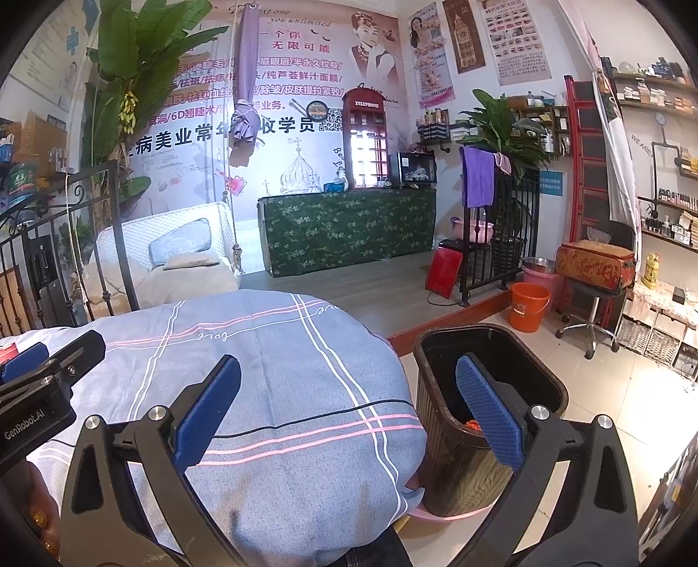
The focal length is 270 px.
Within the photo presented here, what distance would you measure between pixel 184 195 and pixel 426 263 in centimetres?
246.6

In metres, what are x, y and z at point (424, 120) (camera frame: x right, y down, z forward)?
(0.845, -1.887, 2.626)

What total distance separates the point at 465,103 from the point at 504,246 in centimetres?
161.4

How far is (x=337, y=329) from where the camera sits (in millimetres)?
453

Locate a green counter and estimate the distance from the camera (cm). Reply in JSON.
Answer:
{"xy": [349, 227], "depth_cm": 251.2}

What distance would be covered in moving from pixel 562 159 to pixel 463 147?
3.613 feet

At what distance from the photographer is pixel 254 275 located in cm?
252.7

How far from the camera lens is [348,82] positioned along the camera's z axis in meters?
2.478

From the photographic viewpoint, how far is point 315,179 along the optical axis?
2.678 meters

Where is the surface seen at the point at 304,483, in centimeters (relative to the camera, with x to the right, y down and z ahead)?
(-4.0, 17.0, 18.0)

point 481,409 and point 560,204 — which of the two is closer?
point 481,409

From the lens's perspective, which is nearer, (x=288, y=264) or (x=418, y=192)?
(x=288, y=264)

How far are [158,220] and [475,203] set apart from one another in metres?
2.128

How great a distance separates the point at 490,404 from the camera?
7.6cm

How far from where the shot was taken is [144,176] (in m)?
1.887

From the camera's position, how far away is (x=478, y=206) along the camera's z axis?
4.582 feet

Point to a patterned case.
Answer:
[595,271]

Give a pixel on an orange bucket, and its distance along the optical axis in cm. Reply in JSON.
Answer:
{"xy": [528, 305], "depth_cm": 138.8}

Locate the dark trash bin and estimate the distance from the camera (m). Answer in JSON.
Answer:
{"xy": [441, 441], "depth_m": 0.305}

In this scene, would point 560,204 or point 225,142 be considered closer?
point 560,204

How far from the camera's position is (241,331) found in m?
0.469
